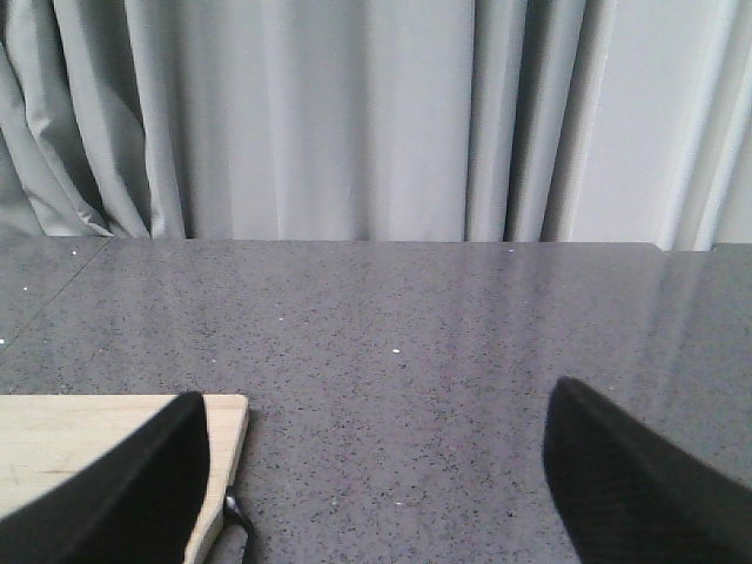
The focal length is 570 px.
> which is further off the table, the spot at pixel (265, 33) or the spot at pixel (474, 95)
the spot at pixel (265, 33)
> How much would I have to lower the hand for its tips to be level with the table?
20.0 centimeters
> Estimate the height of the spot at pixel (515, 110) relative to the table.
16.0 centimeters
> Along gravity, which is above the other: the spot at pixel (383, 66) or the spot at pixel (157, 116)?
the spot at pixel (383, 66)
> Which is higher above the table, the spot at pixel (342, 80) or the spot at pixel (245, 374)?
the spot at pixel (342, 80)
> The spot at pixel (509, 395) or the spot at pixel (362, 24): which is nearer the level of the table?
the spot at pixel (509, 395)
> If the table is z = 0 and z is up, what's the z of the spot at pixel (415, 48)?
22.2 centimeters
